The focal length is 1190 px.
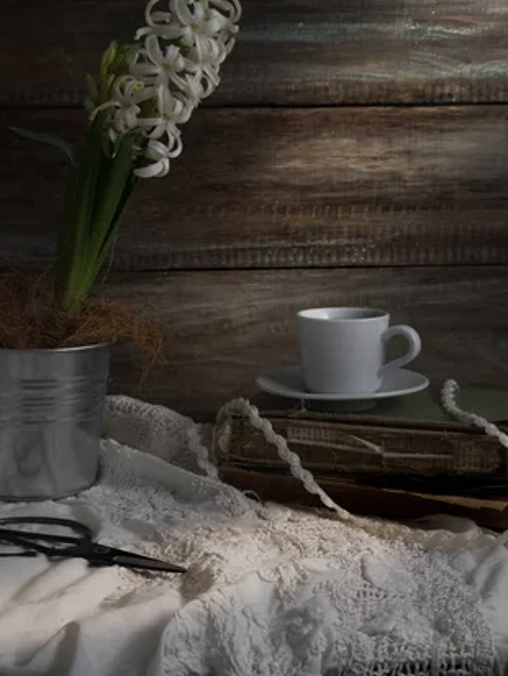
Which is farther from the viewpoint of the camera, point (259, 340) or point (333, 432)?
point (259, 340)

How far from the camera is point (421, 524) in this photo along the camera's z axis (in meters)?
1.04

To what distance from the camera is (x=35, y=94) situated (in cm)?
142

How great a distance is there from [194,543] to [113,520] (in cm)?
10

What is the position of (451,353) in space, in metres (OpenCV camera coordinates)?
(0.25, 0.02, 1.50)

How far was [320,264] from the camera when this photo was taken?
1.48 meters

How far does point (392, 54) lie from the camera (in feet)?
4.72

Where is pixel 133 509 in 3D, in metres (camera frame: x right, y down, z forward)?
(-0.11, 0.15, 1.07)

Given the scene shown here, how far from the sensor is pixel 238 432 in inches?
43.9

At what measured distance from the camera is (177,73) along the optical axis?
3.40 ft

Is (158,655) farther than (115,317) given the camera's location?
No

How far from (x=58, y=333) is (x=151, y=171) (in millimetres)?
170

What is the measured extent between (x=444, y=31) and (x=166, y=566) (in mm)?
812

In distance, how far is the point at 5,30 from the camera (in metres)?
1.41

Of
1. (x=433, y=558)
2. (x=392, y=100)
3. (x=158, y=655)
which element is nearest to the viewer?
(x=158, y=655)

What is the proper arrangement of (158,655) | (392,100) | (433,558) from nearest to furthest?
(158,655) < (433,558) < (392,100)

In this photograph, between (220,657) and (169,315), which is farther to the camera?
(169,315)

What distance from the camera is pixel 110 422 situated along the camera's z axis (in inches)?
49.7

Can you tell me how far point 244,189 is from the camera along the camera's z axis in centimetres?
146

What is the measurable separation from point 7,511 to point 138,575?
19 cm

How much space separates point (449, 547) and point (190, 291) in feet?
1.96

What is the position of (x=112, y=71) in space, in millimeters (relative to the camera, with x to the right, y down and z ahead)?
(-124, -232, 1032)

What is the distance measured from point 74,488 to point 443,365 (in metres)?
0.58
